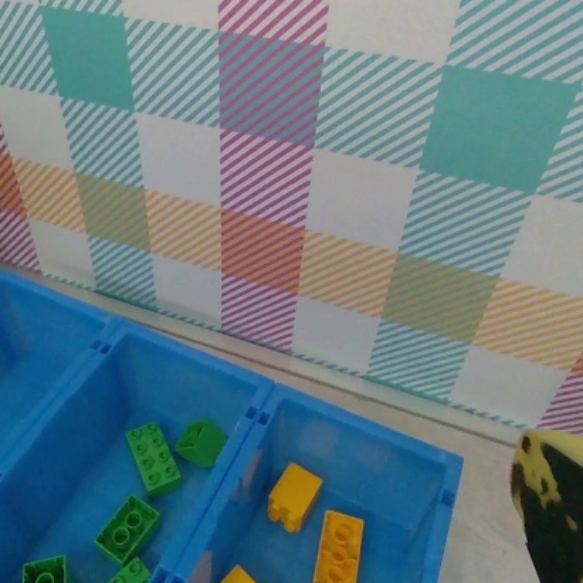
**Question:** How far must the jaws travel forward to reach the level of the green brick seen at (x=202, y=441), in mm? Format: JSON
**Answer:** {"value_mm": 318}

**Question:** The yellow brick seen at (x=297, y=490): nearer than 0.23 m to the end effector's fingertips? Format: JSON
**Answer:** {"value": false}

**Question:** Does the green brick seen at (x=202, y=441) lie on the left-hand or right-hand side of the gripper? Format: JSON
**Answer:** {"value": "left"}

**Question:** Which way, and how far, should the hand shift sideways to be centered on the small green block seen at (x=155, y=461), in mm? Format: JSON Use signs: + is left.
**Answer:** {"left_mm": 70}

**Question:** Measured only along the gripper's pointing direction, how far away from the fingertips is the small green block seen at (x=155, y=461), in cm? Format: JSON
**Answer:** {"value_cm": 30.2}

